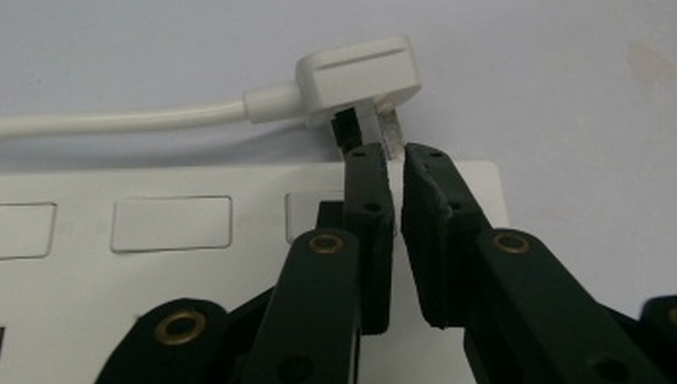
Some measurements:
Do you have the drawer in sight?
no
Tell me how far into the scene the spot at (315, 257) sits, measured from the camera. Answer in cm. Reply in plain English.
The range from the camera to the spot at (315, 257) is 6.9 cm.
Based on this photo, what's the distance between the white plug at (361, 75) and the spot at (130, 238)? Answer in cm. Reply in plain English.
The real-world distance between the white plug at (361, 75) and the spot at (130, 238) is approximately 7.5 cm.
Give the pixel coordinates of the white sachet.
There isn't a white sachet in this view.
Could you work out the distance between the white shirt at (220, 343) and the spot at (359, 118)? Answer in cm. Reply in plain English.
No white shirt in view, so I can't say.
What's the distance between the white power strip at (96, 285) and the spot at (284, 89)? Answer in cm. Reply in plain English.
The distance separating the white power strip at (96, 285) and the spot at (284, 89) is roughly 7.2 cm.
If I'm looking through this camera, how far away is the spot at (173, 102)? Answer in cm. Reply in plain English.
The range from the camera to the spot at (173, 102) is 15.2 cm.
